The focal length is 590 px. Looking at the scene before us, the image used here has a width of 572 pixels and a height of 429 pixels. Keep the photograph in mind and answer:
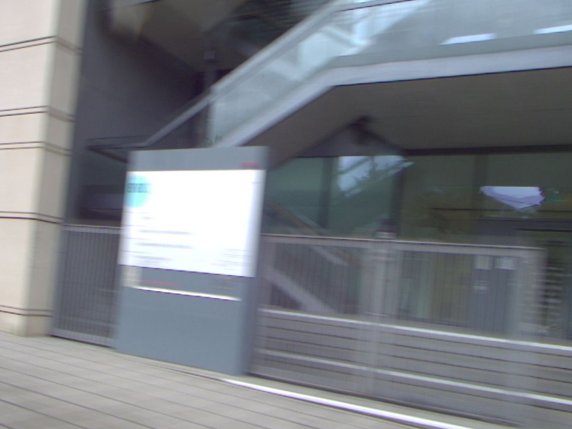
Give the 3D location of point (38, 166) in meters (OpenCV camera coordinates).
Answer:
(-4.30, -0.81, 10.12)

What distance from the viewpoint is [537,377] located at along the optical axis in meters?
8.95

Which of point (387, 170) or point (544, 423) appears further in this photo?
point (387, 170)

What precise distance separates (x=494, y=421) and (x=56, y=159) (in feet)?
26.6

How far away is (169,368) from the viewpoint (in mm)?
8257

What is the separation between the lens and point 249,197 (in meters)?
8.43

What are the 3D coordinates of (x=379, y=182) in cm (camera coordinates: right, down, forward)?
(221, -72, 1469)

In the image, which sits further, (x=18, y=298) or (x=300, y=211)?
(x=300, y=211)

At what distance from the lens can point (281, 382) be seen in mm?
8028

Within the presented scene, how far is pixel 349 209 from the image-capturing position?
14.6 metres

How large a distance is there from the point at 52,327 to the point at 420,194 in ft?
30.0

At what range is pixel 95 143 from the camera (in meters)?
13.8

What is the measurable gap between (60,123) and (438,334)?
753 centimetres

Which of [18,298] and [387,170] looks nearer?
[18,298]

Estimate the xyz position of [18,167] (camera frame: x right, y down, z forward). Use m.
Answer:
(-4.78, -0.81, 10.36)

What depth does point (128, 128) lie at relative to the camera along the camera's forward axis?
48.9ft

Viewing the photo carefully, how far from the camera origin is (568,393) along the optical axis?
8.46 m

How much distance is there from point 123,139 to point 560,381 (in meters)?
10.8

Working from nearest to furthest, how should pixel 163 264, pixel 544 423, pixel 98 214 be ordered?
pixel 544 423, pixel 163 264, pixel 98 214

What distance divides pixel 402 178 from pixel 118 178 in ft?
22.6

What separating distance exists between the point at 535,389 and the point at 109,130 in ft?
34.7

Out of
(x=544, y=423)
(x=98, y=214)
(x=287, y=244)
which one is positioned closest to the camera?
(x=544, y=423)

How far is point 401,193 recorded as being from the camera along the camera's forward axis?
14355mm
